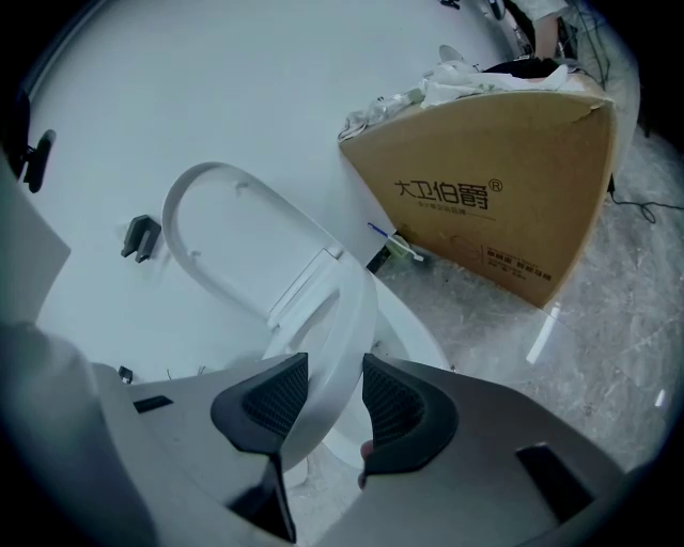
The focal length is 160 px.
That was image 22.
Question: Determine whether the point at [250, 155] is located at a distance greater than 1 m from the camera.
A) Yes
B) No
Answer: B

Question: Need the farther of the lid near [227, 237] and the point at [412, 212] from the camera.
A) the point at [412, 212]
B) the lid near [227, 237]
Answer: A

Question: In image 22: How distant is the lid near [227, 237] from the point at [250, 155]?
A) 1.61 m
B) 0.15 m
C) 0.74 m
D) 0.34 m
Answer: D

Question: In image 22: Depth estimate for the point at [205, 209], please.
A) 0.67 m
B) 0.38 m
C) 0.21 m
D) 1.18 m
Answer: B

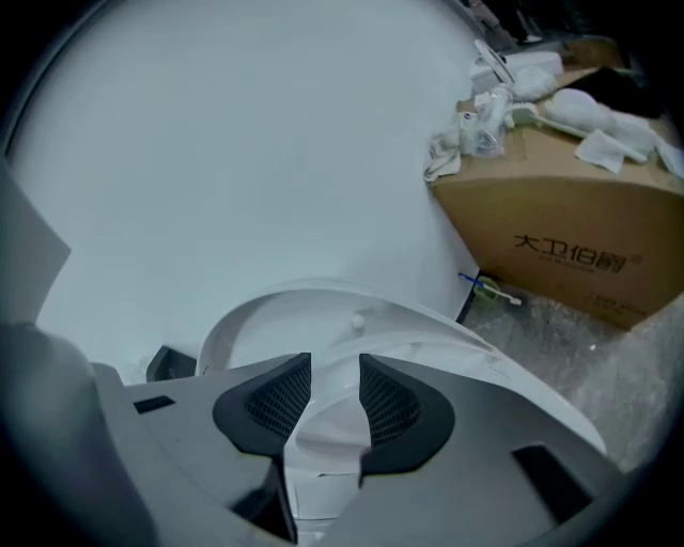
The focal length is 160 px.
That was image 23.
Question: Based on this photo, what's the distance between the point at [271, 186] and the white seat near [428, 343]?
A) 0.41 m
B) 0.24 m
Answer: A

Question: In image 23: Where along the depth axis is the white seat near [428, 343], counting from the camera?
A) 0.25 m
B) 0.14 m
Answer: A

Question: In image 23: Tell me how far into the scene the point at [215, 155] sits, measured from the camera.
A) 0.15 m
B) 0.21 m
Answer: B

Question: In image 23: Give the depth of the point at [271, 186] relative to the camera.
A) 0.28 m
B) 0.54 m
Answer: A

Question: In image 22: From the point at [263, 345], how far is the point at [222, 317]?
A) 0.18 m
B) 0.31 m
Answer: B

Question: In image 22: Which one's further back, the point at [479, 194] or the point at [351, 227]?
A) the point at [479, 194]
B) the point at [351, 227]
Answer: B

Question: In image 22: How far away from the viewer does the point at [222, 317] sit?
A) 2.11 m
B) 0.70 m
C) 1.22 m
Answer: B

